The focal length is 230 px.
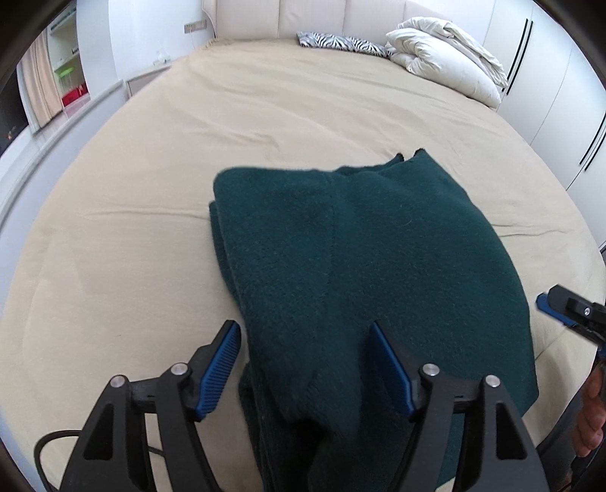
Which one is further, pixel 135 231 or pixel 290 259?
pixel 135 231

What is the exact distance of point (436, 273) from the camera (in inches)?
5.32

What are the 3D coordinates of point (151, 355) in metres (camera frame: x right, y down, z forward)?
(-0.101, 0.064, 0.121)

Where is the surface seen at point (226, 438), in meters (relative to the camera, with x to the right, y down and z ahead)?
(-0.044, 0.103, 0.100)

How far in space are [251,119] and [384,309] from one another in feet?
0.980

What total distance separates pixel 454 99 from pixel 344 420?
3.260 feet

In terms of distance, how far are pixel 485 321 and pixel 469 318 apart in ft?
0.051

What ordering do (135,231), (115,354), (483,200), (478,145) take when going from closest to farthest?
(115,354)
(135,231)
(483,200)
(478,145)

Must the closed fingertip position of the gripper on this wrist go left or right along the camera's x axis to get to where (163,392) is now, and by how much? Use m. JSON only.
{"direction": "left", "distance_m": 0.044}

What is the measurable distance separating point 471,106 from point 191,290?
42.71 inches

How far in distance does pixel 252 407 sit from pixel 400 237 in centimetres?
14.0

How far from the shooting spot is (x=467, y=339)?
11.4cm

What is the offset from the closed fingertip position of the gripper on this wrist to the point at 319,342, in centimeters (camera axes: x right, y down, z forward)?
(0.8, 0.3, -2.8)

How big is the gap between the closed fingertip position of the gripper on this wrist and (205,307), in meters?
0.067

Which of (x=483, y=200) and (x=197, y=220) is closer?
(x=197, y=220)

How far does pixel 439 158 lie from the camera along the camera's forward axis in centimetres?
28.7

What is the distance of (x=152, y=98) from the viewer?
0.346 m

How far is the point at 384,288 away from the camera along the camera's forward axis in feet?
0.414

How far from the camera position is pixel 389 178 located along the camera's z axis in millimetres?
190

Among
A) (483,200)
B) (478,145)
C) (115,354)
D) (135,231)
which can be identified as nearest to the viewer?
(115,354)

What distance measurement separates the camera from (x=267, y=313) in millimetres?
107

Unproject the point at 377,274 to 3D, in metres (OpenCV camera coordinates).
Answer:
(0.043, 0.008, 0.131)

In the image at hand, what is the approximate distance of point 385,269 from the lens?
0.133 m

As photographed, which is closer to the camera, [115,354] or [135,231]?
[115,354]

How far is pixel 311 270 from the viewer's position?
0.124m

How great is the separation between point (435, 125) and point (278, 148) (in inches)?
14.33

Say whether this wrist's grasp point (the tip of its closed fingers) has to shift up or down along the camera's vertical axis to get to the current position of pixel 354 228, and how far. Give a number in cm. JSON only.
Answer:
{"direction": "up", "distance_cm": 5.5}
